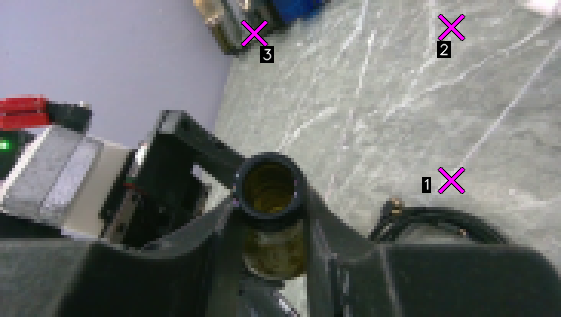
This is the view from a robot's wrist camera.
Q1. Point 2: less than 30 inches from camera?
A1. Yes.

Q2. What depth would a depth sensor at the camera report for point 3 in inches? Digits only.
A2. 24.0

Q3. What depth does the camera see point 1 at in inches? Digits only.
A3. 11.4

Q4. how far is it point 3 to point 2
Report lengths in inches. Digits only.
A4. 15.8

